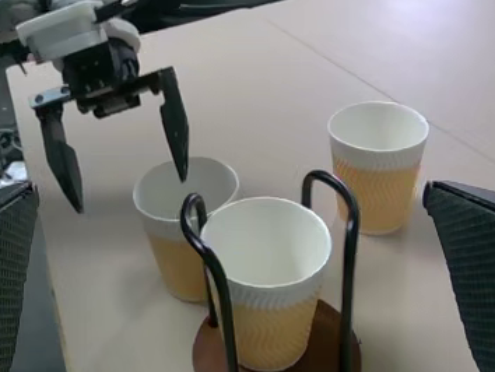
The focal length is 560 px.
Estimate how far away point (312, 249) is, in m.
0.32
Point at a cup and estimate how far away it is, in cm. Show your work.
Pixel: (378, 139)
Opposite edges: (378, 102), (378, 234)
Apparent span = 234 - 102 = 132 px
Physical span ~ 10.1 cm
Distance = focal length * physical span / apparent span = 560 * 10.1 / 132 = 42.8 cm
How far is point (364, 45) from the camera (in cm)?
72.6
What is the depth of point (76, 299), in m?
0.41
